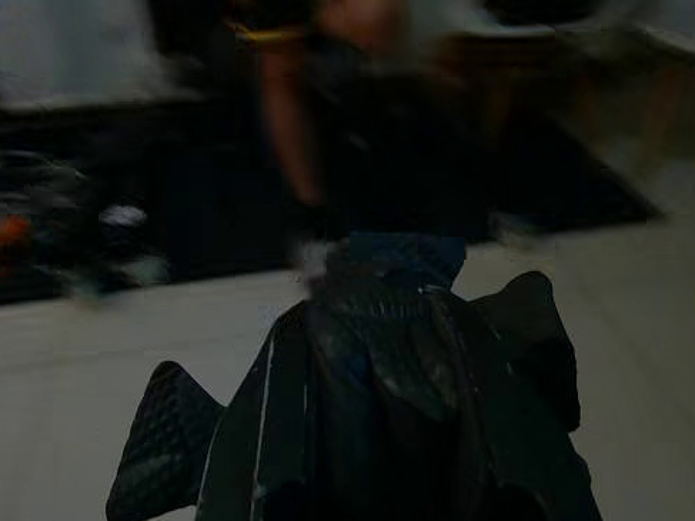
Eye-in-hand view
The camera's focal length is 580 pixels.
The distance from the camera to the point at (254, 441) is 0.07 metres.
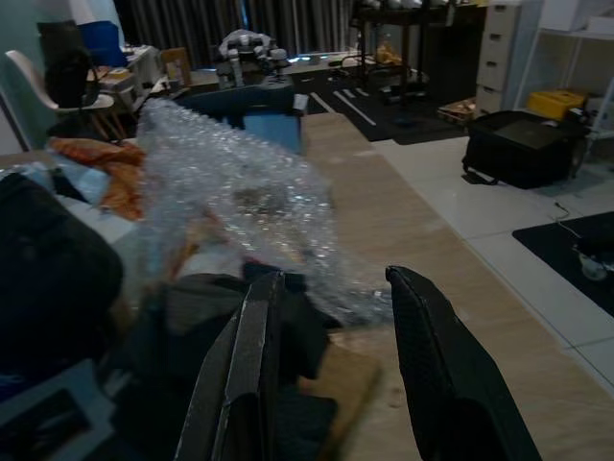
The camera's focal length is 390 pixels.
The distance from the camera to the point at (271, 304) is 0.08 metres.
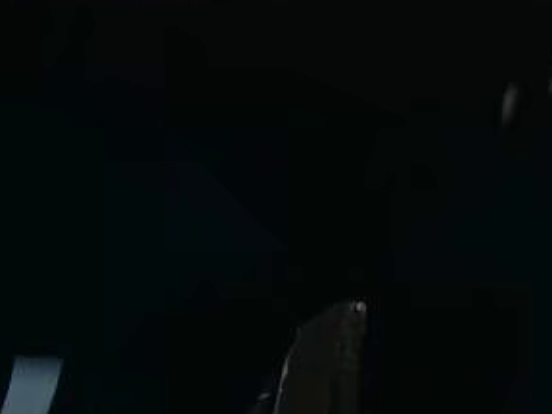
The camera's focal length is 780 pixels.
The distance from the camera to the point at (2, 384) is 0.86 metres.
